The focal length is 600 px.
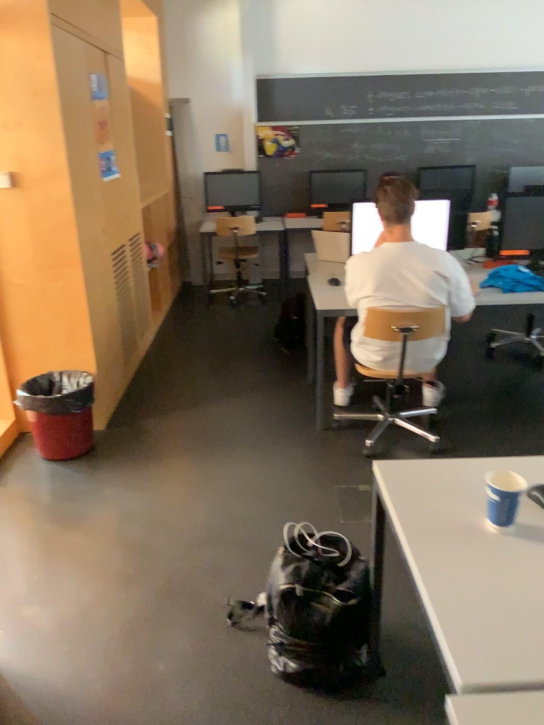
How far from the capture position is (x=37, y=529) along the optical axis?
2.55 meters

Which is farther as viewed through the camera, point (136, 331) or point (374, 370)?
point (136, 331)

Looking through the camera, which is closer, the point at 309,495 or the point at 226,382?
the point at 309,495

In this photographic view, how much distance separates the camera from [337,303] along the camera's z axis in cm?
306

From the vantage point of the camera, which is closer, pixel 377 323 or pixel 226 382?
pixel 377 323

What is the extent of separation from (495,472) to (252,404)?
2350 mm

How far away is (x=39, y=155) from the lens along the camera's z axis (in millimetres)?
2979

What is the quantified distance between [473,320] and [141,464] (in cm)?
255

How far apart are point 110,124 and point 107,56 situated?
381 millimetres

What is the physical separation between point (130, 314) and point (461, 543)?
3352 millimetres

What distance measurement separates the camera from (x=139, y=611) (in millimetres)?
2094

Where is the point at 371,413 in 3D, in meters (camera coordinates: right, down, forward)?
(0.56, 0.33, 3.38)

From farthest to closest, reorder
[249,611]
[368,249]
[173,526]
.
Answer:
[368,249], [173,526], [249,611]

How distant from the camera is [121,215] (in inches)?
159

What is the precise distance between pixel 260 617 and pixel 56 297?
200cm

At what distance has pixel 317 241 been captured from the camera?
404 centimetres

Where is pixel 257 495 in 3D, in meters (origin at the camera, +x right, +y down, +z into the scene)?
(-0.06, 0.64, 2.75)

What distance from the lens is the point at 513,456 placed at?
9.12ft

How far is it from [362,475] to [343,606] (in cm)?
121

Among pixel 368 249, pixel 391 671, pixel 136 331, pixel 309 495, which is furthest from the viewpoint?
pixel 136 331

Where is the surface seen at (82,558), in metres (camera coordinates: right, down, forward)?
(-0.74, 0.80, 2.37)

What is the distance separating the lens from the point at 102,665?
6.16 ft

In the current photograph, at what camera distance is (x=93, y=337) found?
329 centimetres
